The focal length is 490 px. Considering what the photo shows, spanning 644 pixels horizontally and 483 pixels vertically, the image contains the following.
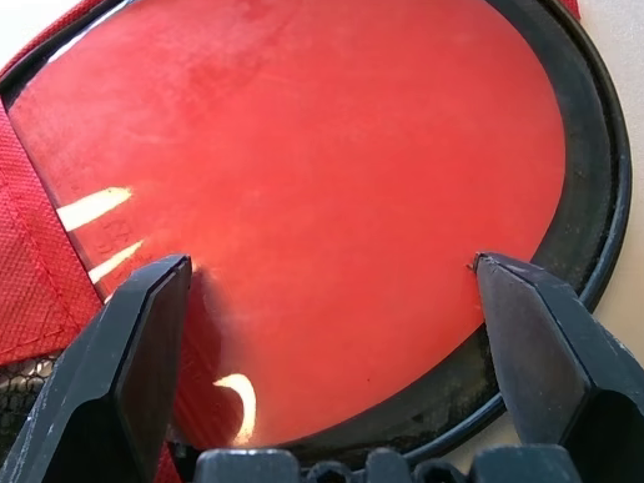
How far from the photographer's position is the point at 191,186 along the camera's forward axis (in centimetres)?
13.2

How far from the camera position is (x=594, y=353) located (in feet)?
0.266

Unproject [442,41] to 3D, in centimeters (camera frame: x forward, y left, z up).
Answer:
(14.8, -3.6, 6.0)

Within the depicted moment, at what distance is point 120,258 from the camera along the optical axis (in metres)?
0.124

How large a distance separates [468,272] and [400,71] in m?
0.062

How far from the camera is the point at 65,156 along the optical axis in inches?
5.33

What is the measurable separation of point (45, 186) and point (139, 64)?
0.047 meters

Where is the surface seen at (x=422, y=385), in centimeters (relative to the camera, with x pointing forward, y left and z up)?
(11.5, -2.3, -3.3)

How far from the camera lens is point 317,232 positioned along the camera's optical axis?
12.8 centimetres

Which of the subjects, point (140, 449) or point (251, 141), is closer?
point (140, 449)

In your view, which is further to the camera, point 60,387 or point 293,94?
point 293,94

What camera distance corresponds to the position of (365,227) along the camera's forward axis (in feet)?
0.422

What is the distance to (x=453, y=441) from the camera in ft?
0.361

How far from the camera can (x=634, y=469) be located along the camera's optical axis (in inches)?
2.84

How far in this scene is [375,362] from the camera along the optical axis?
0.385 feet

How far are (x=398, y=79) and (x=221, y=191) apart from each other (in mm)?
61

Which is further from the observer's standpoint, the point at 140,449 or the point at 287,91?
the point at 287,91

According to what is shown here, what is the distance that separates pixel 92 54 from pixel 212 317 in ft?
0.310

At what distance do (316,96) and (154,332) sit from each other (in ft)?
0.274

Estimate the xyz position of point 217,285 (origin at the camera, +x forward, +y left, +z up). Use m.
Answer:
(0.124, 0.027, -0.011)

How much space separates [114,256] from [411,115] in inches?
3.52
